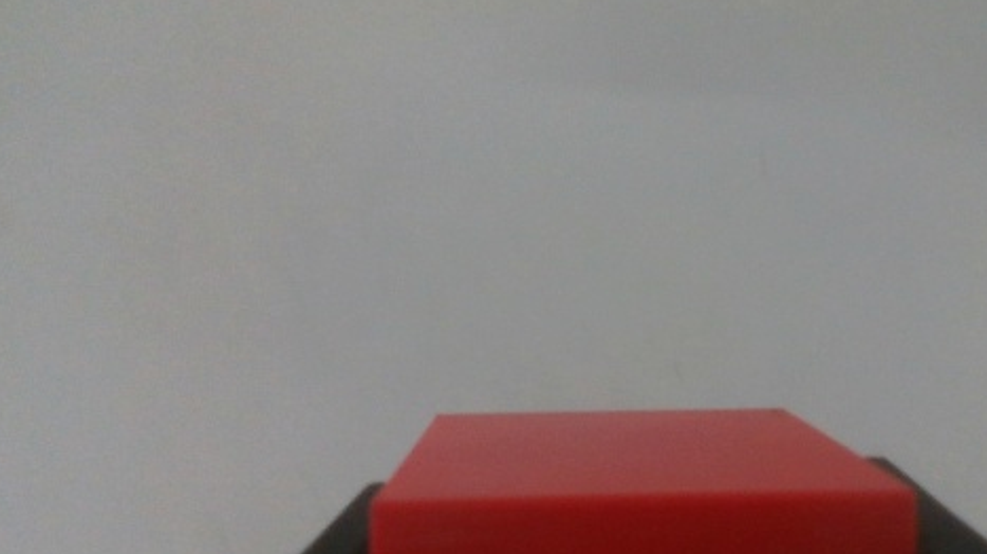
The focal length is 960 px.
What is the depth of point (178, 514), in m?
0.25
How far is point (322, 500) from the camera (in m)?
0.25
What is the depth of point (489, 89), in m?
0.26
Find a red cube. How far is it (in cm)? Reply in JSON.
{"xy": [673, 546], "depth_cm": 10.2}
